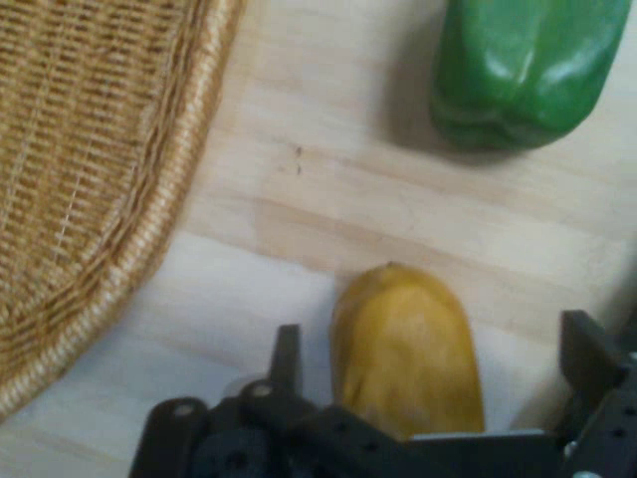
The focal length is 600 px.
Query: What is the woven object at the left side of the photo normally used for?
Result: Holding or carrying items.
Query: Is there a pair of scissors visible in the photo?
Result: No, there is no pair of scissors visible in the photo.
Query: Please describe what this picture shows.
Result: A black gripper is positioned around a rounded yellow-brown item on a light wooden surface, with part of a wicker basket at the left and a glossy green object resembling a bell pepper at the upper right.
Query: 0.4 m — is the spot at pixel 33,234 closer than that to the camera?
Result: yes
